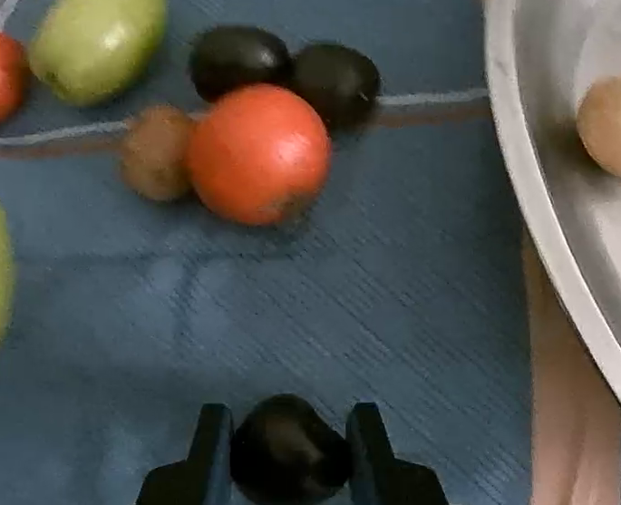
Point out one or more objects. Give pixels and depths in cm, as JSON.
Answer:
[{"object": "small dark plum", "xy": [287, 463], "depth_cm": 11.2}, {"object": "shiny oval metal tray", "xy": [557, 235], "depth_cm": 10.9}, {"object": "tan kiwi", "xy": [616, 127], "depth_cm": 12.9}]

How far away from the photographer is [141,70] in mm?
167

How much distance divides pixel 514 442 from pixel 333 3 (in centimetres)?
14.4

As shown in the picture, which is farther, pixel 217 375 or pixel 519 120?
pixel 217 375

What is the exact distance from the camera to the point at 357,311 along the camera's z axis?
0.143 meters

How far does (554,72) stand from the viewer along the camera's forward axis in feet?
0.476

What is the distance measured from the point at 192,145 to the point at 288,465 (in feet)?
0.263

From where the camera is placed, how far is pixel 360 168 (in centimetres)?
15.4

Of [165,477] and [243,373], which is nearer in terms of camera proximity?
[165,477]

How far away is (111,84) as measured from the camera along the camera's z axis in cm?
15.9

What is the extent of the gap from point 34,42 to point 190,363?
0.372ft

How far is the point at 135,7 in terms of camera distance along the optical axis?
0.507 feet

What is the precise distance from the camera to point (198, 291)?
0.151 m

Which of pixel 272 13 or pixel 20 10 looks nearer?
pixel 272 13

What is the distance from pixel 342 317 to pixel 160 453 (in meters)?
0.061

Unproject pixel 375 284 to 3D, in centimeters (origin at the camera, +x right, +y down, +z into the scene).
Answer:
(1.7, 0.8, 14.4)

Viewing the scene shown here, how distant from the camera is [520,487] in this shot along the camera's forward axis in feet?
0.405

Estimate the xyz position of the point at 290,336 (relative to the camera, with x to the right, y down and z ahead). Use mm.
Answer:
(-5, 22, 144)
